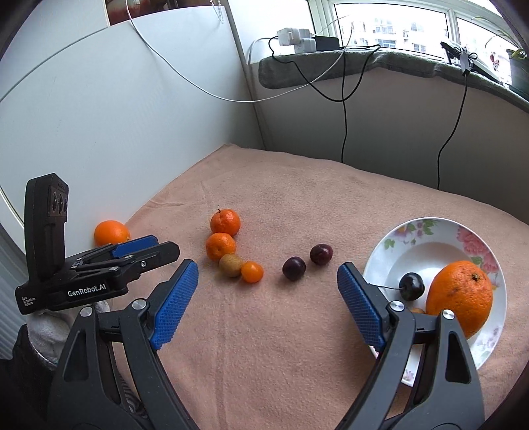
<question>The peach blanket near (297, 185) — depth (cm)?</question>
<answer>31.4 cm</answer>
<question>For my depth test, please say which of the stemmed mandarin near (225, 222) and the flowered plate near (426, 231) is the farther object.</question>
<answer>the stemmed mandarin</answer>
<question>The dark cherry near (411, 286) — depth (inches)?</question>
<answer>5.4 in</answer>
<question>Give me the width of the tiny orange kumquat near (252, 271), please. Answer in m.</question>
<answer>0.024 m</answer>
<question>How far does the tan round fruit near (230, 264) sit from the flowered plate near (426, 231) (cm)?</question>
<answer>22.1 cm</answer>
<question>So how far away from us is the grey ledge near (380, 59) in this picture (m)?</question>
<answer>0.258 m</answer>
